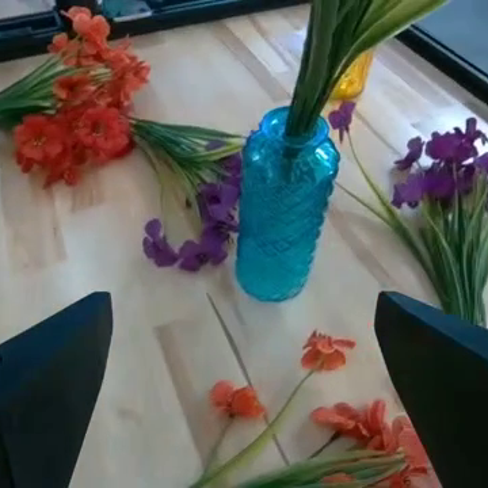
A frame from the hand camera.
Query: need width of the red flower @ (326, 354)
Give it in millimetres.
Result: around 26 millimetres
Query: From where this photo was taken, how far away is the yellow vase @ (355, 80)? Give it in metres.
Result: around 0.462 metres
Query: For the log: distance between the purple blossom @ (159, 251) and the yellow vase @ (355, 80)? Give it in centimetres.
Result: around 28.8 centimetres
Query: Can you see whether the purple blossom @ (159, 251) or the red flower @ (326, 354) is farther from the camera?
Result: the purple blossom
